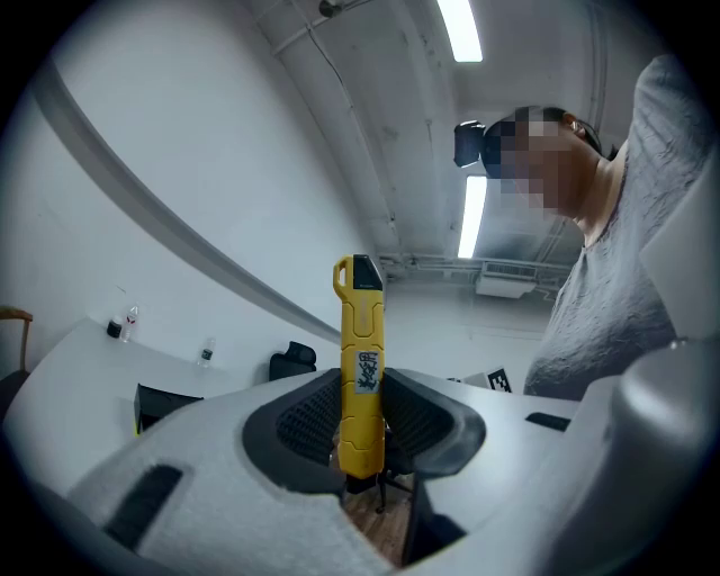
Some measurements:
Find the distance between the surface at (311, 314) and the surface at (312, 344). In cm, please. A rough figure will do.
I'd say 50 cm.
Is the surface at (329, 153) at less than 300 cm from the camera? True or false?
True
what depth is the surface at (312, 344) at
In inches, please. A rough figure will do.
Estimated at 76 in.
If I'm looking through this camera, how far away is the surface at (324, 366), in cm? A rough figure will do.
Close to 219 cm.
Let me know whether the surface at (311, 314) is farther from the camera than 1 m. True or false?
True
